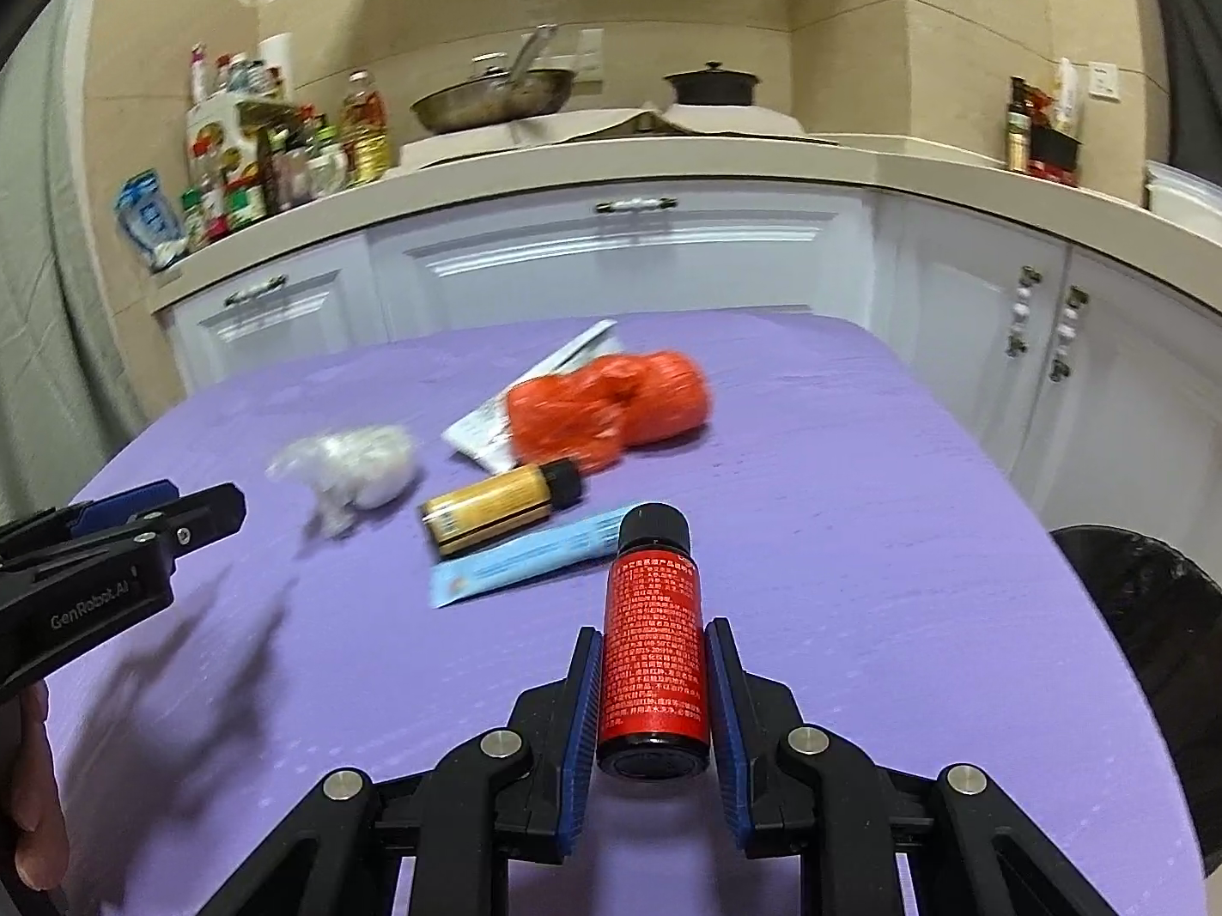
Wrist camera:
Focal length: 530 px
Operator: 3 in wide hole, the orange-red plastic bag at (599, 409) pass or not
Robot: Yes
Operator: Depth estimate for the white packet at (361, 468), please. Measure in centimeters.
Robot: 21.4 cm
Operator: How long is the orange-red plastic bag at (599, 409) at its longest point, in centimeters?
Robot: 9.7 cm
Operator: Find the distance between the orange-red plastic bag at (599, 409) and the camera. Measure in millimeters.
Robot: 247 mm
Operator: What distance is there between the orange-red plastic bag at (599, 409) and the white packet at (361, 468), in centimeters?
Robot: 11.6 cm
